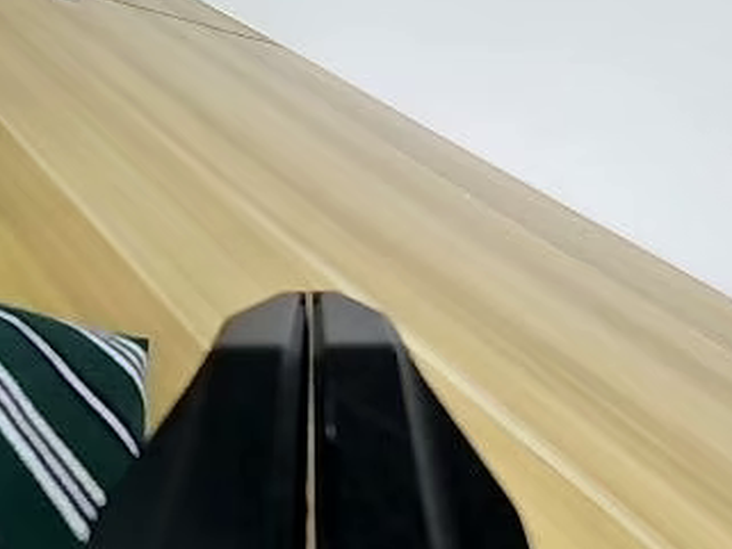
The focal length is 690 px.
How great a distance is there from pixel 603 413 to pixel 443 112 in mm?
448

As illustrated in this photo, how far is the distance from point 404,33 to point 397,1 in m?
0.03

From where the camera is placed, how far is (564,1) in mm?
696

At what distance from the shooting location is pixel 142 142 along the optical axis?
1.380 ft

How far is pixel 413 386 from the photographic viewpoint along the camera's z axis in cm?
7.4

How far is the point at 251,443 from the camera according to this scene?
0.219ft

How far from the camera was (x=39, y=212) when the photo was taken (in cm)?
30.5

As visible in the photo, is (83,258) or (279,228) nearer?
(83,258)

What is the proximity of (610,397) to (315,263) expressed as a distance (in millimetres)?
174

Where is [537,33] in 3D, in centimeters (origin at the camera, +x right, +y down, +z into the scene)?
(16.3, -23.7, 71.3)

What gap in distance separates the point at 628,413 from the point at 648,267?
1.038 ft

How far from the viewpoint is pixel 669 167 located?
0.70m

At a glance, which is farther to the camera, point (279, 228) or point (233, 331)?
point (279, 228)

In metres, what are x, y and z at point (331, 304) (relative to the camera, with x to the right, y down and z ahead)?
(-0.004, 0.004, 0.087)

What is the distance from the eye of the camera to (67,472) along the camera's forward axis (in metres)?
0.14

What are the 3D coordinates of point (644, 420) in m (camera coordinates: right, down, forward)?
(0.144, 0.077, 0.402)

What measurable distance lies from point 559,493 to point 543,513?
2.0 centimetres

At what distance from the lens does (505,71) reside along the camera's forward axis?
73.2cm

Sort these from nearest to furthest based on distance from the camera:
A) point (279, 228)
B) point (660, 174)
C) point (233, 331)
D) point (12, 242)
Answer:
point (233, 331), point (12, 242), point (279, 228), point (660, 174)

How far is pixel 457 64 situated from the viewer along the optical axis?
75.0 cm

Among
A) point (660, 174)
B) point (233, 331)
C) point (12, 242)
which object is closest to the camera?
point (233, 331)

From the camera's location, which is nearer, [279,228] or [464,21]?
[279,228]

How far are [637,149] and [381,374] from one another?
69.1cm
